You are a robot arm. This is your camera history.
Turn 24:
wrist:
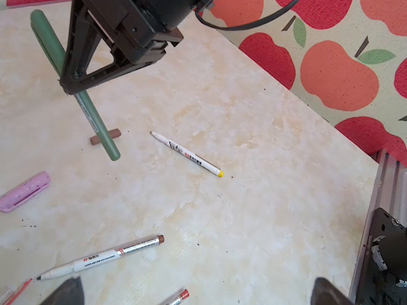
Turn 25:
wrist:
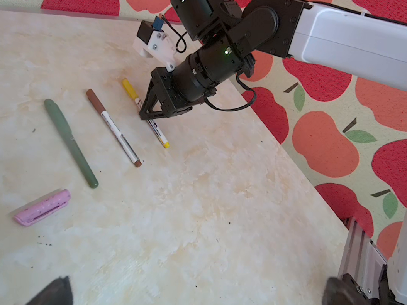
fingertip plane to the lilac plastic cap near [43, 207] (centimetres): 16.8
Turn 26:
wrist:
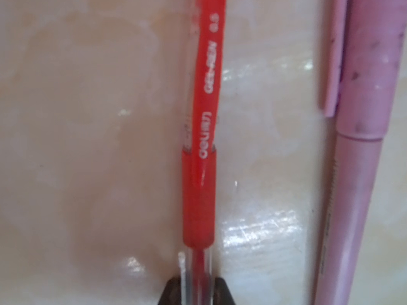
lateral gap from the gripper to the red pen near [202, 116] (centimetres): right 0.3
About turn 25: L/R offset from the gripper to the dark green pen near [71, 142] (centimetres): left 16.6
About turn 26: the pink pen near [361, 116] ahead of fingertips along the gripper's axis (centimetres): 0.6
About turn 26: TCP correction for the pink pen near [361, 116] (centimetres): right 4.7, then up 6.1
